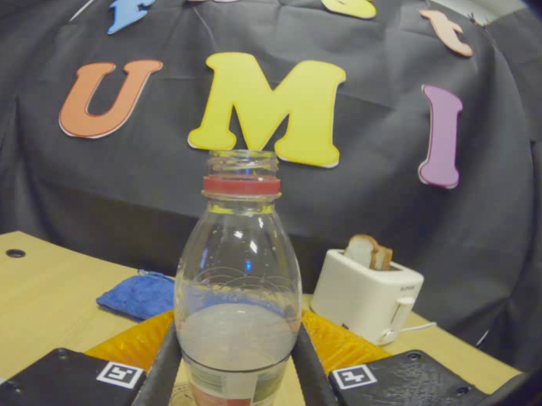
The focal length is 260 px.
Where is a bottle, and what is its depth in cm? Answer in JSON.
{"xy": [236, 289], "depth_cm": 9.7}
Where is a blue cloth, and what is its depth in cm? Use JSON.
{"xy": [140, 297], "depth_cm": 37.1}
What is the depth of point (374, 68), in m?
0.521
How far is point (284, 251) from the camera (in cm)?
10.5
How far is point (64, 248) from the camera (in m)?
0.562
